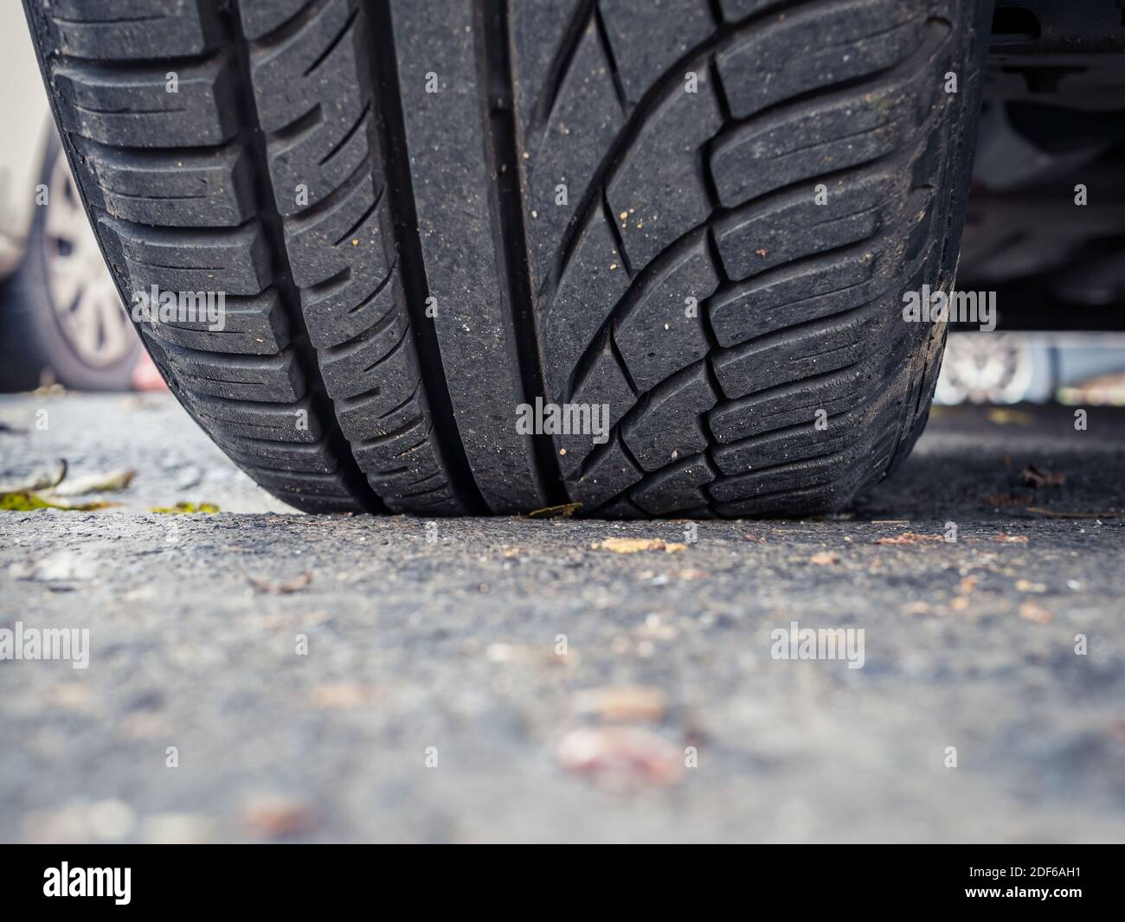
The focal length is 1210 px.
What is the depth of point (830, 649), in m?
0.207
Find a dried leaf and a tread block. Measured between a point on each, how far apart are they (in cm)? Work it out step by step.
Dried leaf: pixel (621, 757), depth ≈ 17.6 cm
Tread block: pixel (570, 149), depth ≈ 25.1 cm
Offset across the image ≈ 10.8 cm
Depth offset = 25.1 − 17.6 = 7.5 cm
Total distance = √(offset across the image² + depth offset²) = √(10.8² + 7.5²) = 13.1 cm
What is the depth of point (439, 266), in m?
0.271
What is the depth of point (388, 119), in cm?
25.7
